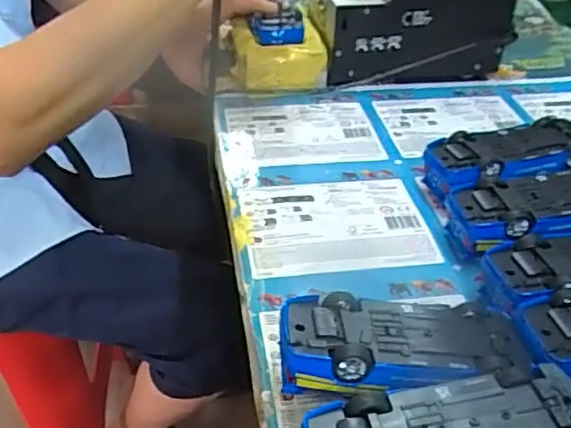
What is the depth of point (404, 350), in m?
0.306
